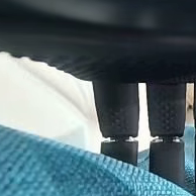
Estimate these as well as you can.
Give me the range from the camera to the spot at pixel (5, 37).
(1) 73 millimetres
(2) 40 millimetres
(1)
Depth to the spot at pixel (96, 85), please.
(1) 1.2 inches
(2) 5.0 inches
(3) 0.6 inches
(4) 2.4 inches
(2)
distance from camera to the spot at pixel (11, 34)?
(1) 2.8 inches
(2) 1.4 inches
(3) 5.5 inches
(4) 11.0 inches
(1)
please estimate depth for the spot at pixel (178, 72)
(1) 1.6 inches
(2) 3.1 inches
(2)
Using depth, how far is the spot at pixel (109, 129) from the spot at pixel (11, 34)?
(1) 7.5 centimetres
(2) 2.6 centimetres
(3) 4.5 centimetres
(1)
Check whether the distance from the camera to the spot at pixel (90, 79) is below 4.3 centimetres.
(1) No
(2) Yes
(1)
